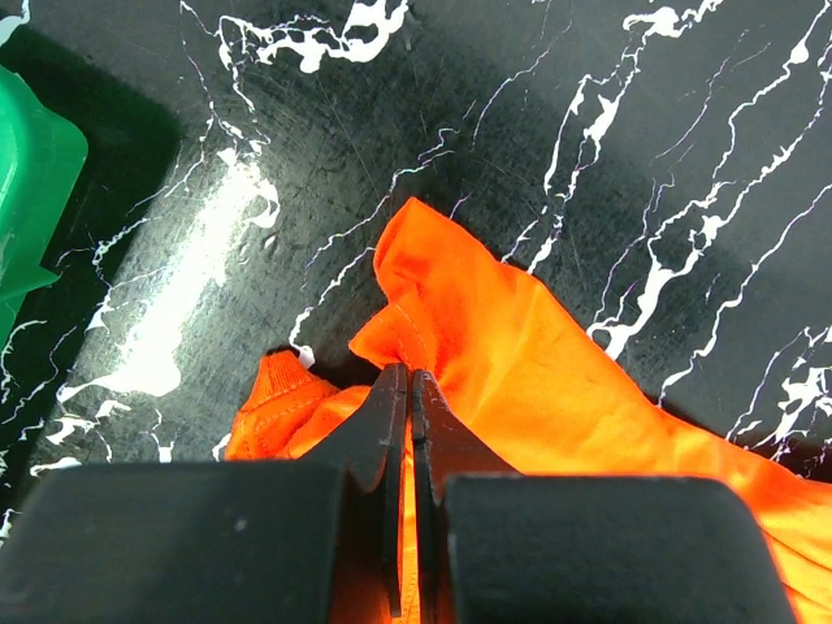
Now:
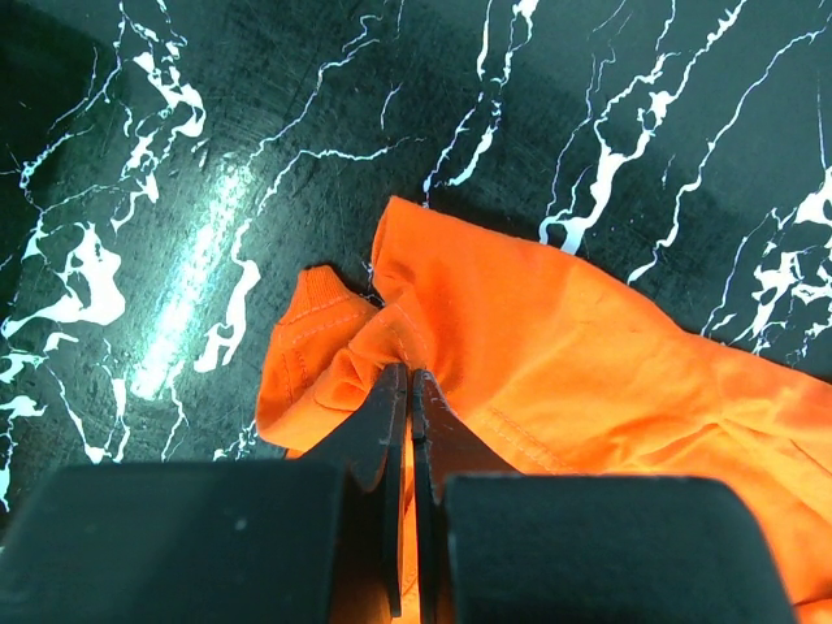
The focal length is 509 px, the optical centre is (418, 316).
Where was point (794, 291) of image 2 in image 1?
[818, 403]
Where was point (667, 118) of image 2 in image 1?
[716, 240]
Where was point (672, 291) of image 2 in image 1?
[704, 397]
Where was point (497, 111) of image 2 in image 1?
[558, 223]
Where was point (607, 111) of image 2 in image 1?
[662, 230]
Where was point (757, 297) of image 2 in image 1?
[782, 406]
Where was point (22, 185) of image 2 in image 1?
[95, 262]
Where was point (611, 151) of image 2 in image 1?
[661, 267]
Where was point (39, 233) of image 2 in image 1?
[105, 307]
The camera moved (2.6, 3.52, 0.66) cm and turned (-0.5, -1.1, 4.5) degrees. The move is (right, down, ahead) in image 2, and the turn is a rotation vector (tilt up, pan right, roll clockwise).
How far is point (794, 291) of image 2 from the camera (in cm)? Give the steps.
In image 1: (818, 403)
Lens distortion: small
Corrected for the turn = (818, 403) rotated by (0.5, 1.1, -4.5) degrees = (839, 367)
Parallax in y = 367 − 291 = 76 px
Pixels from centre = 367 − 316 = 51 px
Depth = (focal length × move down − pixels from centre × move ahead) / parallax = (509 × 3.52 − 51 × 0.66) / 76 = (1791.68 − 33.66) / 76 = 1758.02 / 76 = 23.1 cm
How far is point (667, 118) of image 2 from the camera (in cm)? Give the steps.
In image 1: (716, 240)
Lens distortion: small
Corrected for the turn = (716, 240) rotated by (0.5, 1.1, -4.5) degrees = (723, 211)
Parallax in y = 211 − 118 = 93 px
Pixels from centre = 211 − 316 = -105 px
Depth = (focal length × move down − pixels from centre × move ahead) / parallax = (509 × 3.52 − (-105) × 0.66) / 93 = (1791.68 − (-69.3)) / 93 = 1860.98 / 93 = 20.0 cm
